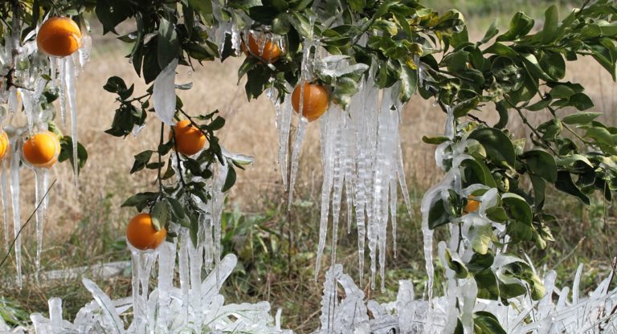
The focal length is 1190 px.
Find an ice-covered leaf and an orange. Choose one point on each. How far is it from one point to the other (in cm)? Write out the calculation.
Ice-covered leaf: at (165, 94), depth ≈ 195.3 cm
Orange: at (59, 37), depth ≈ 195.5 cm
Gap across the image ≈ 20.0 cm
Depth gap = 195.5 - 195.3 = 0.2 cm
Total distance = sqrt(gap across the image^2 + depth gap^2) = sqrt(20.0^2 + 0.2^2) = 20.0 cm
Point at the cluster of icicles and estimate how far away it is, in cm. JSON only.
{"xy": [350, 159], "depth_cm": 212.0}
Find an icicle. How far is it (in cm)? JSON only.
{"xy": [326, 183], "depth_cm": 210.8}
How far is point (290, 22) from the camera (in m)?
1.858
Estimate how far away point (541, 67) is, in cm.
207.4
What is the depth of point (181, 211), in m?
2.166
